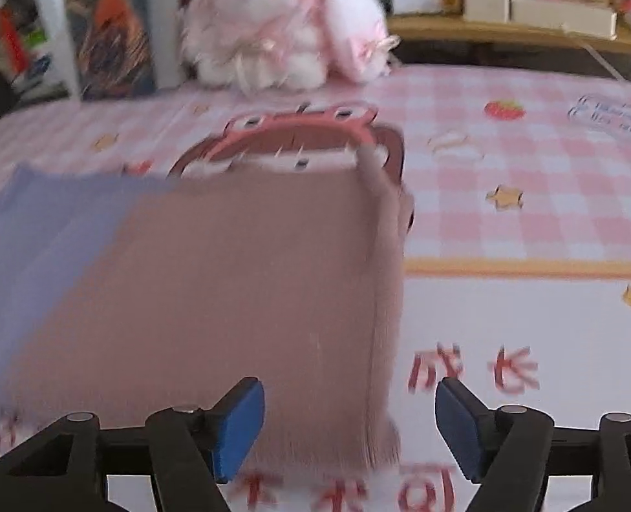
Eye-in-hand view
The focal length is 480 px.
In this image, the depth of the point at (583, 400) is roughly 19 cm.
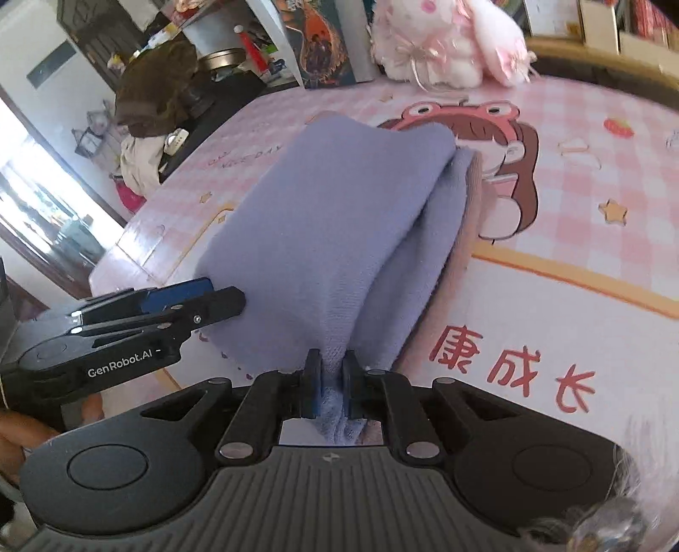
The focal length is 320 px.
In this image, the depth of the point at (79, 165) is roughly 185 cm.
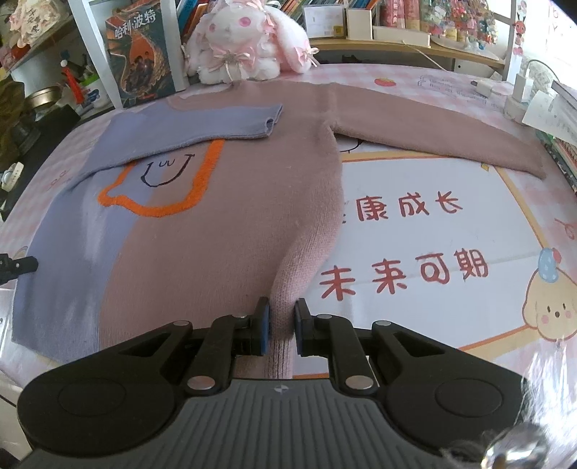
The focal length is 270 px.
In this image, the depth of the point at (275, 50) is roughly 37 cm.
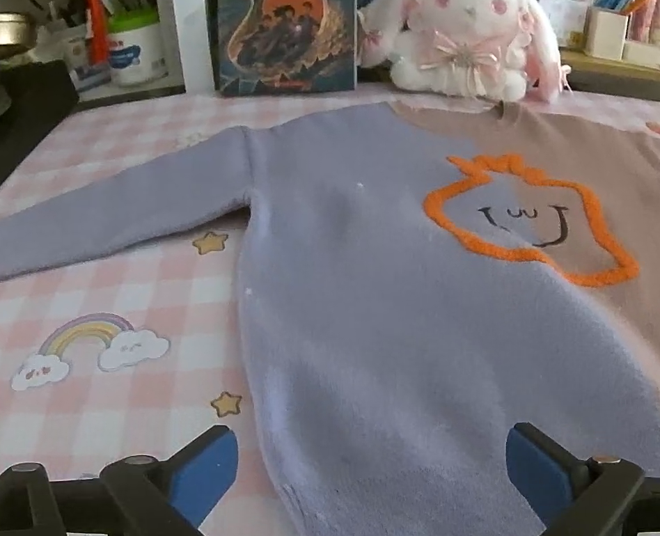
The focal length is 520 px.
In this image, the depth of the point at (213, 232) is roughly 37 cm.
